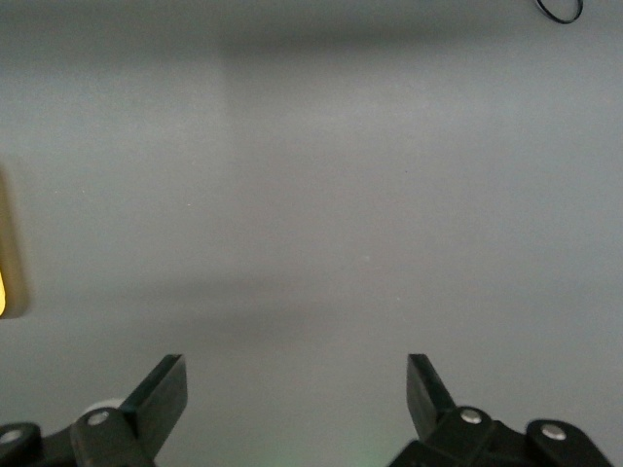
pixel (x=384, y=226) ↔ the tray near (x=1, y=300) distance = 61.6 cm
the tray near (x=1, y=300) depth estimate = 58.8 cm
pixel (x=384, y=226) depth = 59.7 cm
